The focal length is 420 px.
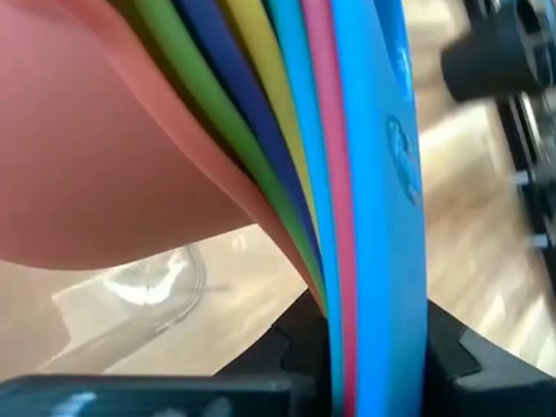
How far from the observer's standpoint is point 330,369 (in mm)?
65

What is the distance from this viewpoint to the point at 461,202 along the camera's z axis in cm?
47.6

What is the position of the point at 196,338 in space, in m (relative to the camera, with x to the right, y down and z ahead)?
(-0.044, 0.072, 0.232)

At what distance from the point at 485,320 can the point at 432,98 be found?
26.8 centimetres

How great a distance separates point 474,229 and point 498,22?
9.31 inches

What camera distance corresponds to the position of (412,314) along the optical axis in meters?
0.06

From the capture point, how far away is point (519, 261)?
565 mm

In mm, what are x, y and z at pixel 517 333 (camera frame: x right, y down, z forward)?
(319, 167, 519)

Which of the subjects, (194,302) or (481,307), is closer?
(194,302)

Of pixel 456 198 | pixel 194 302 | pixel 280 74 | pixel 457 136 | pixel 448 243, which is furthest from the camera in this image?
pixel 457 136

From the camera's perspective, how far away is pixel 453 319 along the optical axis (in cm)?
7.5

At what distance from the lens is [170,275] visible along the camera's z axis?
9.05 inches

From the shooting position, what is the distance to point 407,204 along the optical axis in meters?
0.07

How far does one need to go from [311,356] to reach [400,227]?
0.02 m

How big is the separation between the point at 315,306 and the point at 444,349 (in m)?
0.03

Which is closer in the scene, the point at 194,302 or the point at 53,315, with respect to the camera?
the point at 53,315

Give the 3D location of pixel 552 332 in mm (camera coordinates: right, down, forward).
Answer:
(432, 195, 606)

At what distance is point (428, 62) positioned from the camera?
488 millimetres

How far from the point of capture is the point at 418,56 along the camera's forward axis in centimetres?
47.2

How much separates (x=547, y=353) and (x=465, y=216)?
0.29m

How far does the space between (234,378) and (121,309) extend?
192mm

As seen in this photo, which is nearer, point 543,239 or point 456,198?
point 456,198

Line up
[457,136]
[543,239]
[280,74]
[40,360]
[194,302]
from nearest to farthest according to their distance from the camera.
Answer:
[280,74], [40,360], [194,302], [457,136], [543,239]
